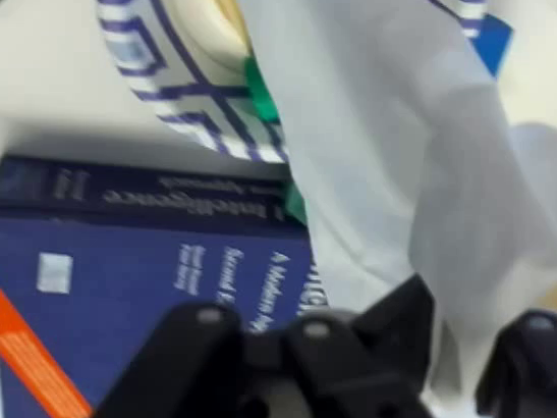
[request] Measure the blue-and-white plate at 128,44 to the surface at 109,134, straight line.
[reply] 7.2 cm.
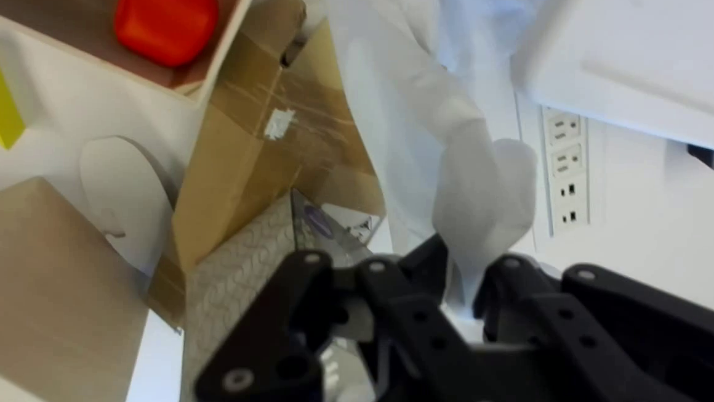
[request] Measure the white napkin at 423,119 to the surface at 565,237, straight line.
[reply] 42.2 cm.
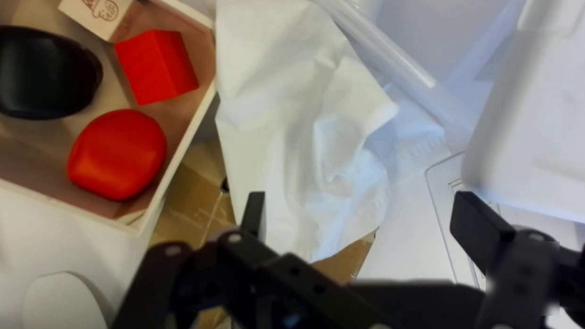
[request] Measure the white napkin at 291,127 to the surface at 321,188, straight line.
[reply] 4.3 cm.
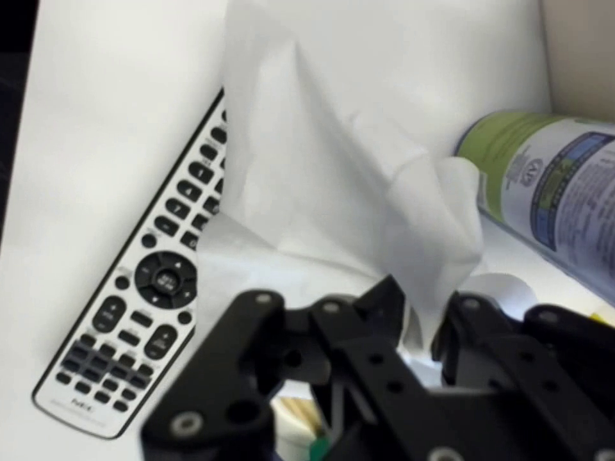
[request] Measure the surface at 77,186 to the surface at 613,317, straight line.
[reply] 29.8 cm.
